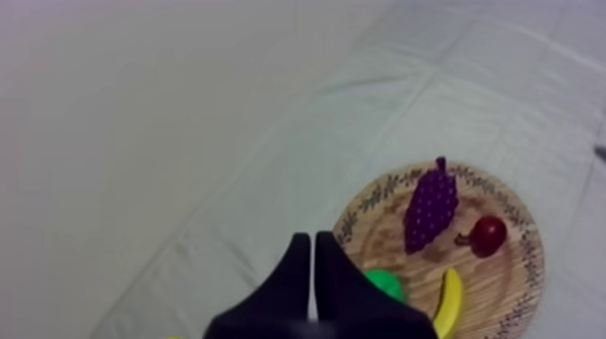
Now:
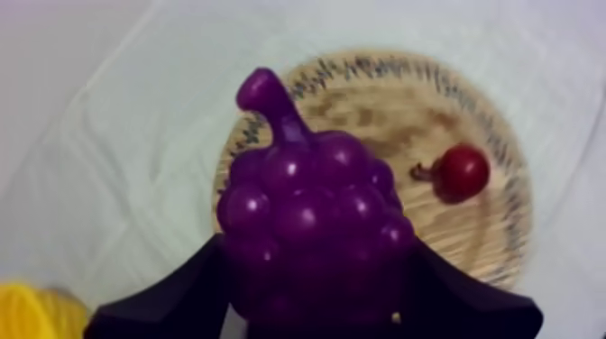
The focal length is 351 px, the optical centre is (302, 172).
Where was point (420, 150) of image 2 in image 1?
[460, 225]
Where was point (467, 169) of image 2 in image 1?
[490, 231]
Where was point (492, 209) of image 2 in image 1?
[514, 255]
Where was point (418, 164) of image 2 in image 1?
[459, 234]
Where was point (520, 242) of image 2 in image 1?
[536, 274]
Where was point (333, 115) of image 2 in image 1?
[399, 211]
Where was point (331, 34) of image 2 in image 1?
[392, 155]
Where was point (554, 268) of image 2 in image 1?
[567, 288]
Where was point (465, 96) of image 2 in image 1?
[487, 183]
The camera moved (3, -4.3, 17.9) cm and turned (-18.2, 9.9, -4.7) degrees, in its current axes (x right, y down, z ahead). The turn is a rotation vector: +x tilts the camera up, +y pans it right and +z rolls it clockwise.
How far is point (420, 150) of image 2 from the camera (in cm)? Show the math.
Same point in image 1: (460, 225)
Lens distortion: too large to triangulate
Depth by eye ~ 33.9 cm
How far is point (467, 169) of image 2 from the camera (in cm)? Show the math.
Same point in image 1: (490, 231)
Lens distortion: too large to triangulate
Depth by eye ~ 28.4 cm
